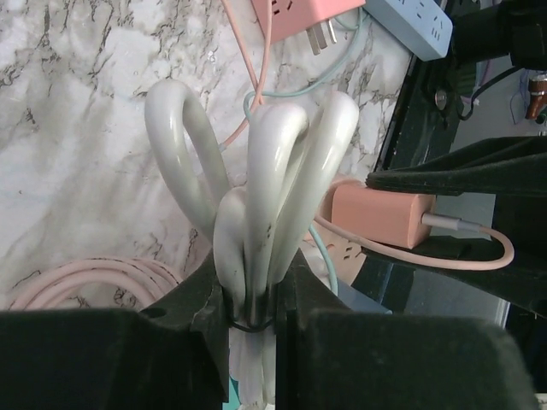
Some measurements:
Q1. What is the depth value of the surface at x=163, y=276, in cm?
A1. 22.9 centimeters from the camera.

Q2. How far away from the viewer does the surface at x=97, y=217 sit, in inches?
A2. It's about 7.9 inches away.

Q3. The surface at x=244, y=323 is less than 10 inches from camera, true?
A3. yes

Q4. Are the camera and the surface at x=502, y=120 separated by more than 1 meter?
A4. no

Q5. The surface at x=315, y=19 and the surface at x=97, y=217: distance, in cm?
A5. 19.0 centimeters

